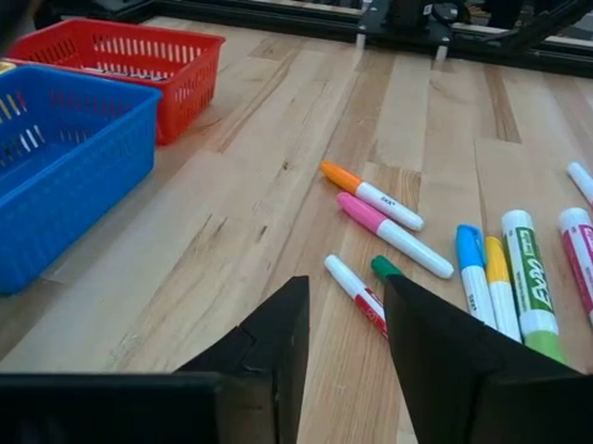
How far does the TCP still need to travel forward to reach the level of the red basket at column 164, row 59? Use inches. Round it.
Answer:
About 12 in, forward only.
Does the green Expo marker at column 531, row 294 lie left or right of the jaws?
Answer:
right
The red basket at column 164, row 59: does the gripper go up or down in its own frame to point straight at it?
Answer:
To aim directly at the red basket at column 164, row 59, the end effector must shift, in its own frame, up.
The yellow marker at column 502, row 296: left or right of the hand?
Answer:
That's right.
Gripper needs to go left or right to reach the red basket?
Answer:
I'm going with left.
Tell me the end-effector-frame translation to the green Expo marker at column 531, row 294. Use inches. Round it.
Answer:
You'd move 4 in right, 2 in down and 3 in forward.
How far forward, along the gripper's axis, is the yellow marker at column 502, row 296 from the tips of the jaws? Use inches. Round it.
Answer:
Something like 3 in.
